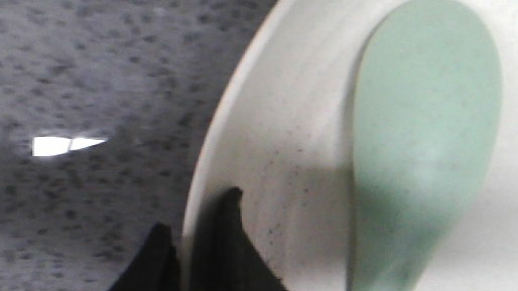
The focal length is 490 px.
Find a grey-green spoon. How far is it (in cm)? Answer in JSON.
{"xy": [428, 83], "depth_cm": 12.5}
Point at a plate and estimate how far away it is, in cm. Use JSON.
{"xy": [278, 138], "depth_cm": 12.4}
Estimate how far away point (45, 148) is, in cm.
13.4
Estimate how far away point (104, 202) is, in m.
0.137
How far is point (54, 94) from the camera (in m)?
0.131
